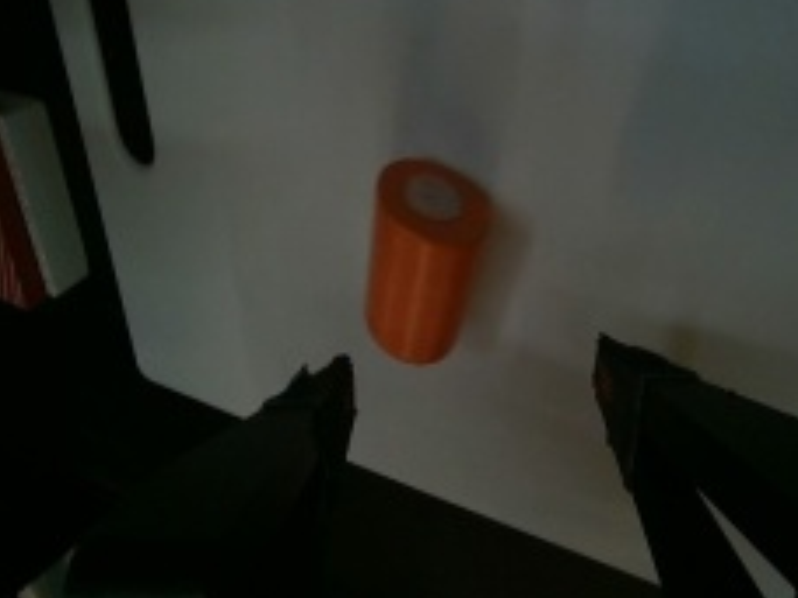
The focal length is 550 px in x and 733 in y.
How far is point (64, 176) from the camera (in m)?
0.267
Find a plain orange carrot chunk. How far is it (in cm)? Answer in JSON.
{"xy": [421, 257], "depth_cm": 16.9}
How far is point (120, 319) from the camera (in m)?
0.303
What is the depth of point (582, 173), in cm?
17.2
